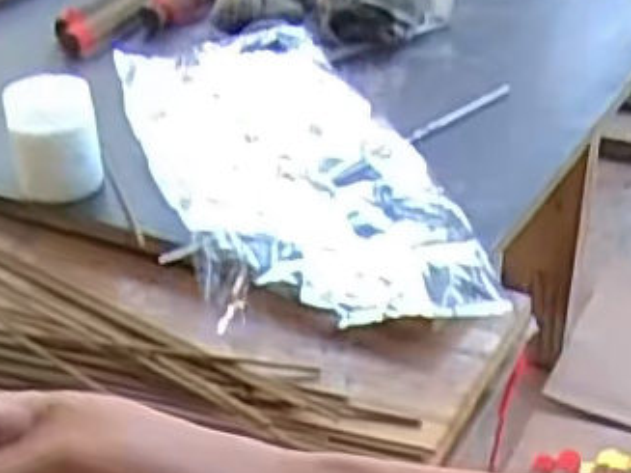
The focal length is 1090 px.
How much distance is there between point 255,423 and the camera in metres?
0.546

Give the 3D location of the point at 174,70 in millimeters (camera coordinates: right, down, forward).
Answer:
(-105, -123, 834)

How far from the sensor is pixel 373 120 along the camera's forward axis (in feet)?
2.597

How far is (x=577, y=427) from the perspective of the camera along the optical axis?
114.3cm

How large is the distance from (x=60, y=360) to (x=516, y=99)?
417 millimetres

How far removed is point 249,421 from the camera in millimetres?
547

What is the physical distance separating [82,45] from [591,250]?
798 millimetres

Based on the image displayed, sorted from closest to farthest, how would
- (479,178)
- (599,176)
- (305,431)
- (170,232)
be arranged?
(305,431) < (170,232) < (479,178) < (599,176)

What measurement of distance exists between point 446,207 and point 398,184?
3.9 centimetres

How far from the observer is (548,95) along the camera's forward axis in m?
0.847

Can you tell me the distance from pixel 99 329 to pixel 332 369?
5.38 inches

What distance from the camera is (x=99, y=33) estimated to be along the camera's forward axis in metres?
0.959

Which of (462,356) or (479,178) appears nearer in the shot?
(462,356)

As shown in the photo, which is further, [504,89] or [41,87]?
[504,89]

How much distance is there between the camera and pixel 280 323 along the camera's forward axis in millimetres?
597

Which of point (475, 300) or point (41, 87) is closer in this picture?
point (475, 300)

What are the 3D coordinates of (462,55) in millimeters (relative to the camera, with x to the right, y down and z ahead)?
(120, -148, 909)

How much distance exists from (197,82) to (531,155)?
24.9 centimetres

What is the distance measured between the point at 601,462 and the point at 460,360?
492 mm

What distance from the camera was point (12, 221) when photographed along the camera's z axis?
0.725m

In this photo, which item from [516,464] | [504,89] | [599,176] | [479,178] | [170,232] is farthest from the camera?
[599,176]

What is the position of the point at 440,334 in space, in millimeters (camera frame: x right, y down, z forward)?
(69, 54, 599)

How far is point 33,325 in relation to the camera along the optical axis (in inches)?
24.35
